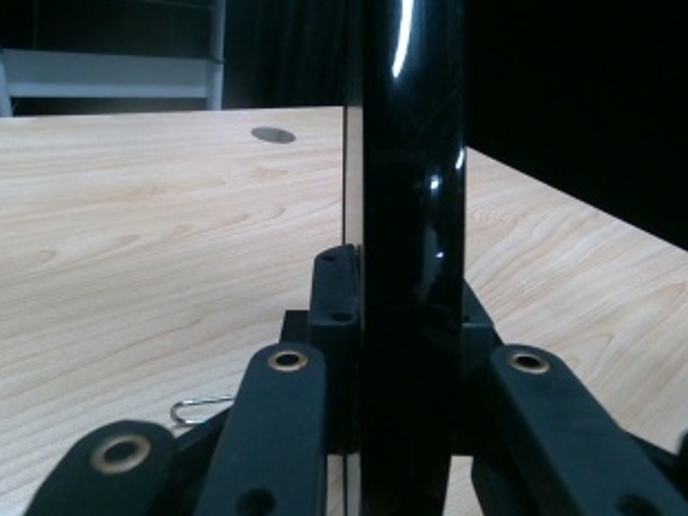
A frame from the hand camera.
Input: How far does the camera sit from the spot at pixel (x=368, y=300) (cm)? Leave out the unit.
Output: 6.8
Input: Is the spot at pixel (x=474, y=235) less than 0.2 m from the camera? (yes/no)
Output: No
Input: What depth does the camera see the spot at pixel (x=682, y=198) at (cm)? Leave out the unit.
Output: 70.2
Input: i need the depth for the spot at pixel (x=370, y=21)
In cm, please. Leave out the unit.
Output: 6.5
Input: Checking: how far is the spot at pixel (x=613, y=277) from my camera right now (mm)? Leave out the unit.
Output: 401
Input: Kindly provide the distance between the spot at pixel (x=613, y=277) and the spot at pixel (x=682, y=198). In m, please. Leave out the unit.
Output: 0.414
